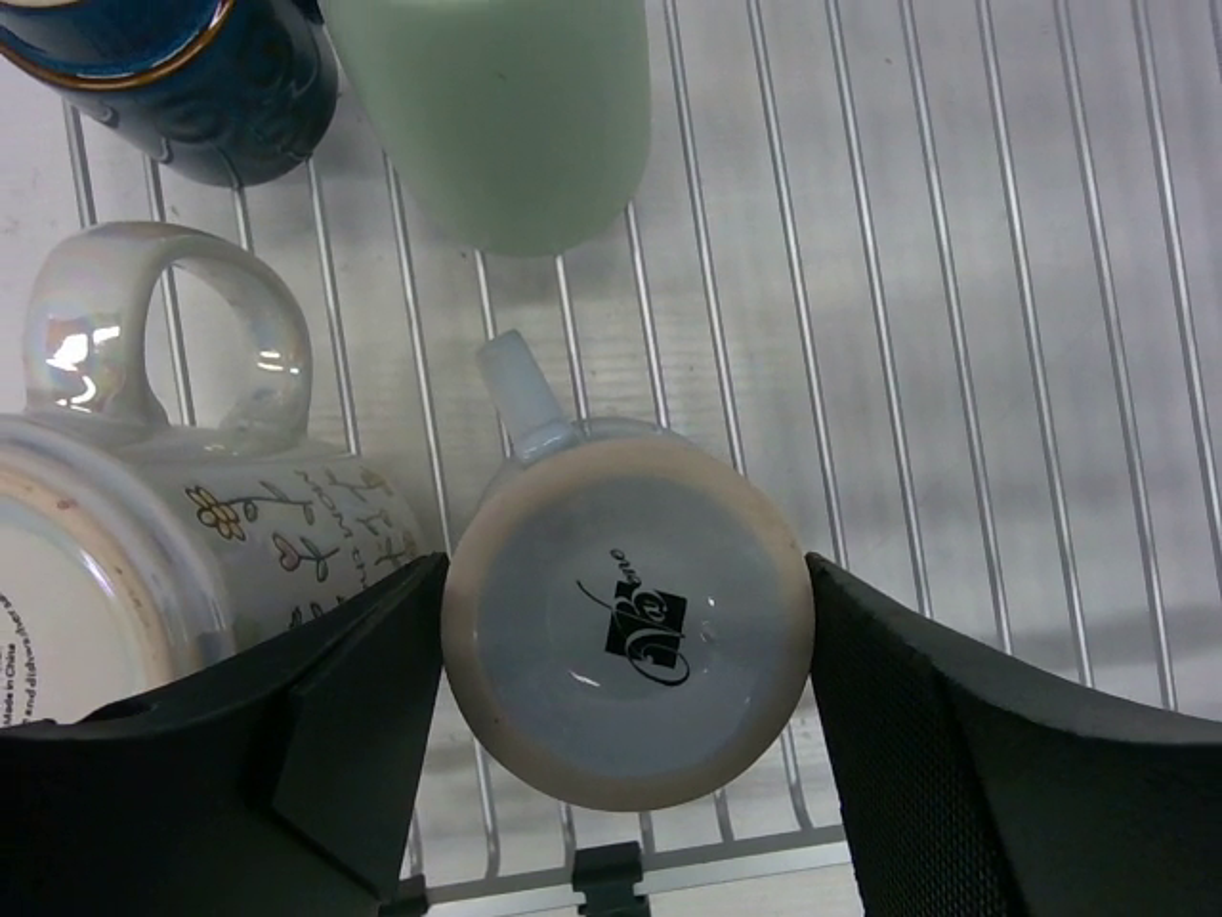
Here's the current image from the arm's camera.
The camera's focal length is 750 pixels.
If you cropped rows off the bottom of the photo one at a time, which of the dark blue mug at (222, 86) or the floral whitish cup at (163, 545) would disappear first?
The floral whitish cup
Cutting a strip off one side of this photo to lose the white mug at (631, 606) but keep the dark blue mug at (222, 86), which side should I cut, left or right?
Right
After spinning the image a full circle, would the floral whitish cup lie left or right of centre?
Left
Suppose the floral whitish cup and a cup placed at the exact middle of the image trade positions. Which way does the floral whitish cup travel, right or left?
Right
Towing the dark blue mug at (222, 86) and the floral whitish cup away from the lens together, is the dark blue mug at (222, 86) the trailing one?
No
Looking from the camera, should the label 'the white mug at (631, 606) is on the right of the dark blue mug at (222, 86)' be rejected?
No
